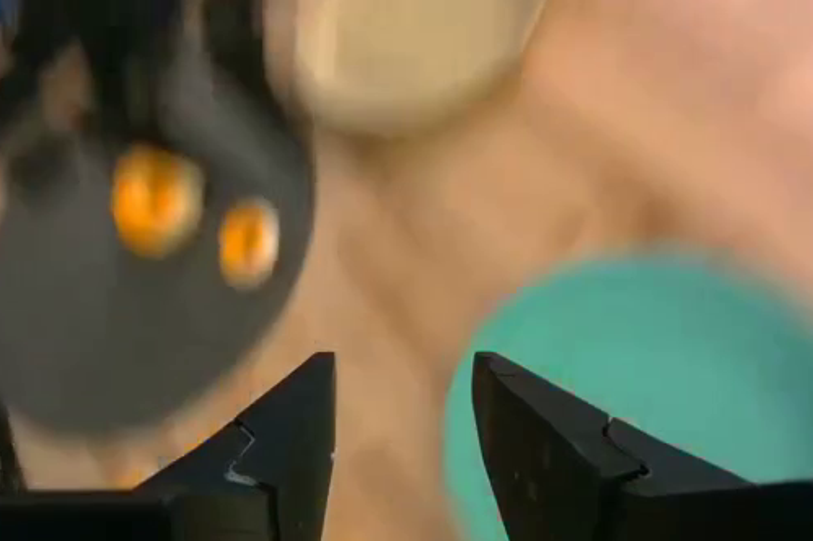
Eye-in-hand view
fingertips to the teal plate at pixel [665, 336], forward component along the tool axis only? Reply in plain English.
Roughly 6.3 inches.
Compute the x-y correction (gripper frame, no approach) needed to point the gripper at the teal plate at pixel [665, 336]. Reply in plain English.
Shift 6.0 inches right and 2.7 inches down.
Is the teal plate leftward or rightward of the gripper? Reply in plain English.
Right.
